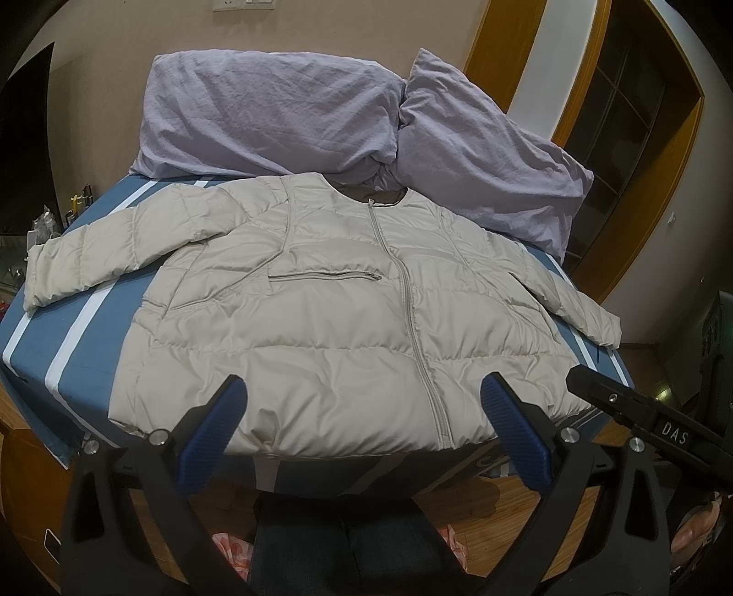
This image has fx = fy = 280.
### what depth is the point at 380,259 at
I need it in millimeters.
348

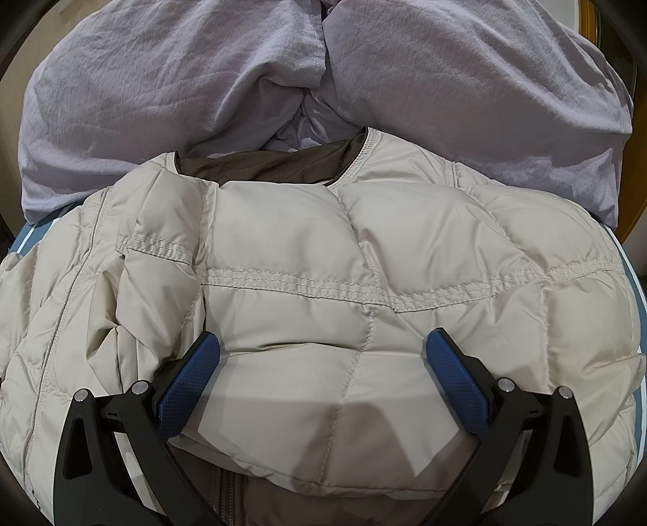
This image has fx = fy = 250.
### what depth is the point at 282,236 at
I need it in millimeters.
117

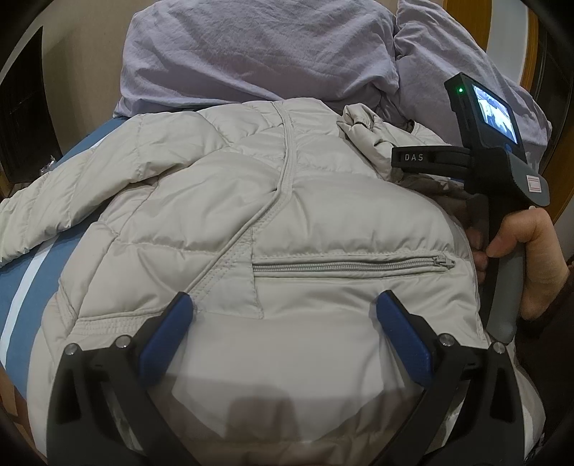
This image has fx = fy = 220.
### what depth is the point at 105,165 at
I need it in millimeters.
152

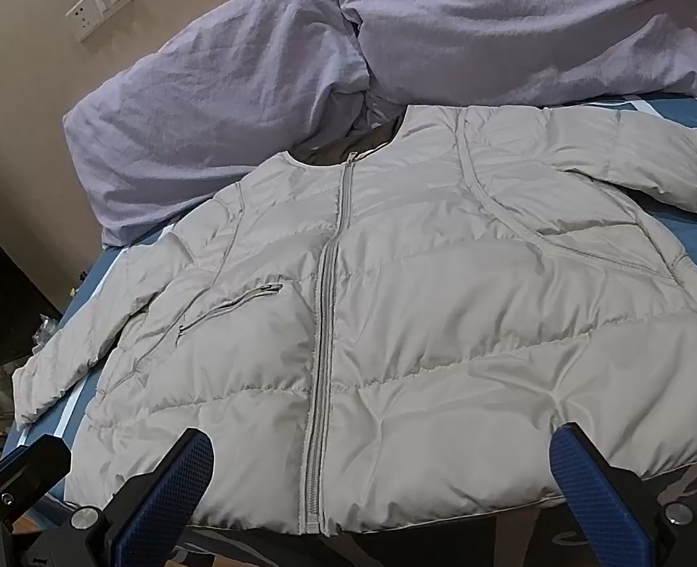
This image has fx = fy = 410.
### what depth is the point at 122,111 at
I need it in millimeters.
598

